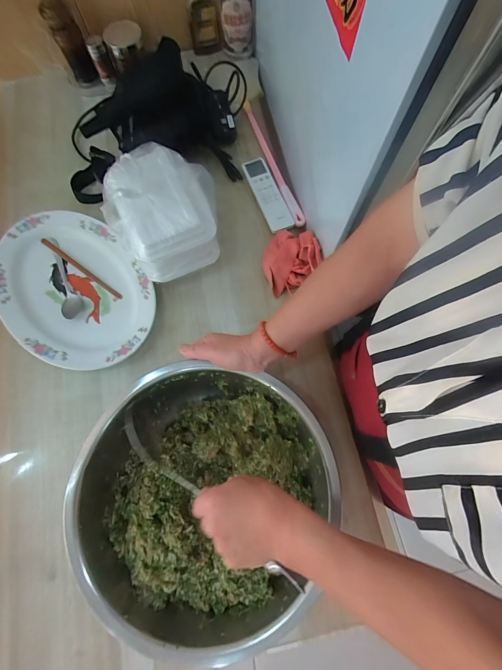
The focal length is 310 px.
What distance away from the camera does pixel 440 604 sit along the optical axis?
22.9 cm

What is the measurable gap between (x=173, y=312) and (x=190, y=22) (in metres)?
0.735

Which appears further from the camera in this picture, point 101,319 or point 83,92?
point 83,92

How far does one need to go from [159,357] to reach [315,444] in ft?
0.996

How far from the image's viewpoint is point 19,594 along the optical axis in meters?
0.456

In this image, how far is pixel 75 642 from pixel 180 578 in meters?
0.224

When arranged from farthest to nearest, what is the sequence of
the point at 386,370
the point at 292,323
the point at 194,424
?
1. the point at 194,424
2. the point at 292,323
3. the point at 386,370

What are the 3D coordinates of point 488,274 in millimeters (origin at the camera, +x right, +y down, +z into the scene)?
(151, -38, 197)

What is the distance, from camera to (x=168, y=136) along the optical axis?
638mm

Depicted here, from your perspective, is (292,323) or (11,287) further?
(11,287)

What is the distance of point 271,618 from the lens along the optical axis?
37.5 centimetres

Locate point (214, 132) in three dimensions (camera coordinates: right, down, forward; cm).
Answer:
(-7.9, -43.7, 66.7)

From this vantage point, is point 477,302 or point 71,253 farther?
point 71,253

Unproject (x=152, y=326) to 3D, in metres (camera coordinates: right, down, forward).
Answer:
(-0.171, -0.015, 0.539)

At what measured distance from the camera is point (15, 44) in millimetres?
661

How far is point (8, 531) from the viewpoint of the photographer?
0.471m

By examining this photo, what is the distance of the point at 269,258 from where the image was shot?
2.006 feet

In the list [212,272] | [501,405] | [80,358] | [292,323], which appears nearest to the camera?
[501,405]

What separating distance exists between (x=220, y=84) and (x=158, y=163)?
0.374 m

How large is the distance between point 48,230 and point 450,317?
27.22 inches

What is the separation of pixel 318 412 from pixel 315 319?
205mm

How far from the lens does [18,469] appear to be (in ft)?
1.669

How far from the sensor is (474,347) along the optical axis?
7.73 inches
